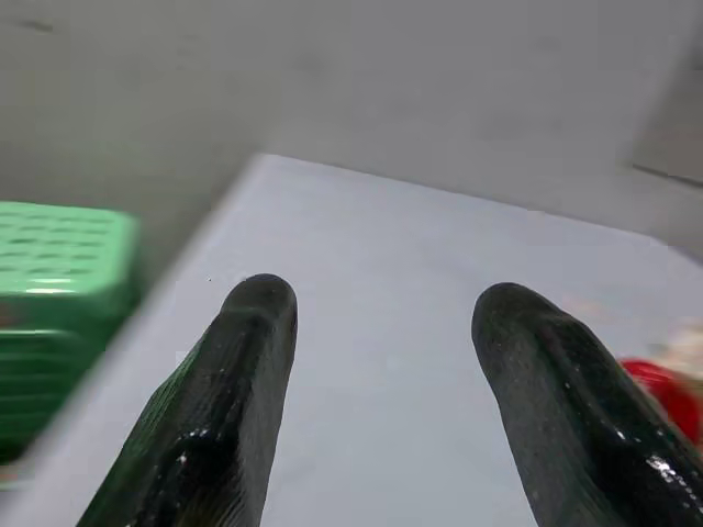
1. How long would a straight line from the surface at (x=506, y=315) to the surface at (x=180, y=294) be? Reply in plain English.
Straight-line distance, the surface at (x=506, y=315) to the surface at (x=180, y=294): 28.1 centimeters.
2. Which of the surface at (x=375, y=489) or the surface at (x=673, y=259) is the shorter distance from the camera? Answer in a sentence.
Between the surface at (x=375, y=489) and the surface at (x=673, y=259), the one that comes first in depth is the surface at (x=375, y=489).
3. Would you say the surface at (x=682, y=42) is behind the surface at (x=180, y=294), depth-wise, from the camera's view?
yes
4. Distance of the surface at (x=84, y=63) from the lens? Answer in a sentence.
The surface at (x=84, y=63) lies at roughly 79.5 centimeters from the camera.
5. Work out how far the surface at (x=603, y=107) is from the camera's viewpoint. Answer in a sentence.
Relative to the camera, the surface at (x=603, y=107) sits at a depth of 85.1 centimeters.
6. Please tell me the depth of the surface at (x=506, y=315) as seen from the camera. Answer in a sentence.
Seen from the camera, the surface at (x=506, y=315) lies at a depth of 8.7 centimeters.
